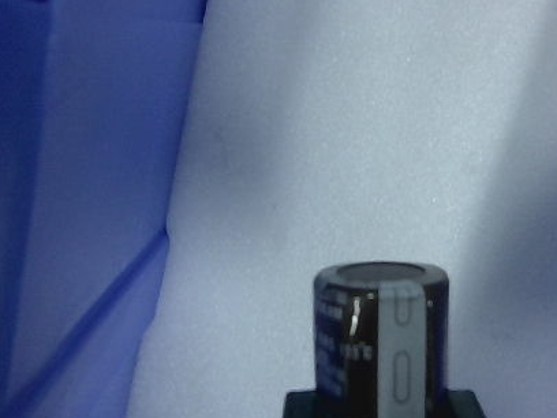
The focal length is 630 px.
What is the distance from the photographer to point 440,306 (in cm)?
13.1

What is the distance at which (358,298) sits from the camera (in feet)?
0.418

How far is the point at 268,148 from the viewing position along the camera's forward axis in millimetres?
247

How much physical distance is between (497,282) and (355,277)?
142mm

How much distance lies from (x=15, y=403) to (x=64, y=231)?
0.046 meters

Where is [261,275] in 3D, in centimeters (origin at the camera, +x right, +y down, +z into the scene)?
(-0.7, 2.7, 26.0)

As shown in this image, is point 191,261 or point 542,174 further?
point 191,261

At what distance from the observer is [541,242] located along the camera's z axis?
24.8 centimetres

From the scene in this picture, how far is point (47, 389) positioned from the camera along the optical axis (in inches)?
7.32

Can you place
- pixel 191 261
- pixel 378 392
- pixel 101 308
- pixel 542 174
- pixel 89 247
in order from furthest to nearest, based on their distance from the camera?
1. pixel 191 261
2. pixel 542 174
3. pixel 101 308
4. pixel 89 247
5. pixel 378 392

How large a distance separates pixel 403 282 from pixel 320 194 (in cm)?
12.1

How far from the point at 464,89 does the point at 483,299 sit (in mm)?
88

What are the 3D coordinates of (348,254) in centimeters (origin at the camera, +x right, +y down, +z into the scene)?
(2.8, 1.9, 25.5)

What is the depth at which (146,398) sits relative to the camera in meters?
0.281

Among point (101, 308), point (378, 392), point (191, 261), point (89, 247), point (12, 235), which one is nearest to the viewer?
point (378, 392)

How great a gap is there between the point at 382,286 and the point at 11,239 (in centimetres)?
8.7

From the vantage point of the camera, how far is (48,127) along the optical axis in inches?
5.80

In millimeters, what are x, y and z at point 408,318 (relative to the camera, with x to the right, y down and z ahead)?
(26, 22, 127)

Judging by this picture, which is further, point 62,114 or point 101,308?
point 101,308

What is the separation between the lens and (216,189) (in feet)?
0.831

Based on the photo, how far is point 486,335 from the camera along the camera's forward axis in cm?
26.2

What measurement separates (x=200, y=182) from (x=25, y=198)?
10.7cm

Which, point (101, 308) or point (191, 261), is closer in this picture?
point (101, 308)
